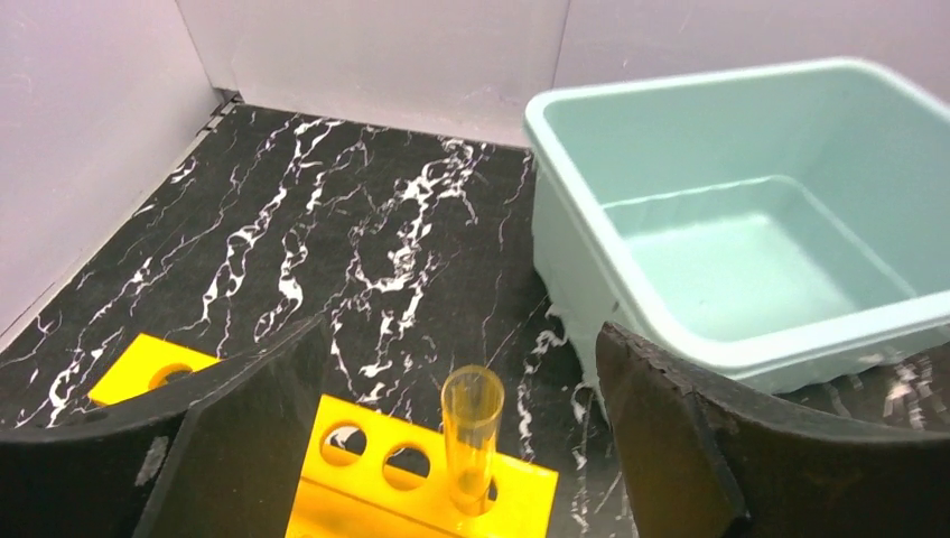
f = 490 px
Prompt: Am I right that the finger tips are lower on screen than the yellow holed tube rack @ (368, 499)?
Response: no

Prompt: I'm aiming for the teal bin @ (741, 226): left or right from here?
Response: right

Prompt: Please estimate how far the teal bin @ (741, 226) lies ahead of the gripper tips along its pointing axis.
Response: ~23.7 cm

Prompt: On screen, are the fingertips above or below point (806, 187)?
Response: below

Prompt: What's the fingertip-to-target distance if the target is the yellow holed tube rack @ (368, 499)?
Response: ~10.8 cm

